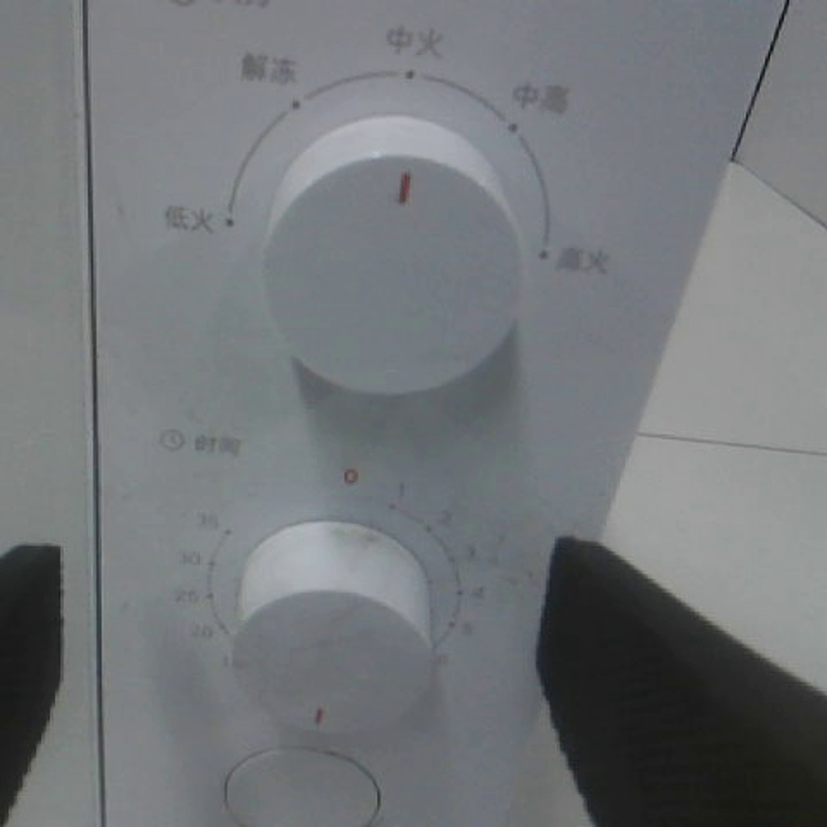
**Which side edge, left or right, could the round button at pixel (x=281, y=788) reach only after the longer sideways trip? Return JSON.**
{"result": "right"}

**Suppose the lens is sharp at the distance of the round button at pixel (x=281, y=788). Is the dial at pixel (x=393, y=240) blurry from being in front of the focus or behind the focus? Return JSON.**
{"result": "in front of the focus"}

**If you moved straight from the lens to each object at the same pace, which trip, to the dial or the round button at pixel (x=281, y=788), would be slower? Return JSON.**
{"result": "the round button"}

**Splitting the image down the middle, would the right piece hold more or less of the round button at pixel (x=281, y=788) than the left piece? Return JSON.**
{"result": "less"}

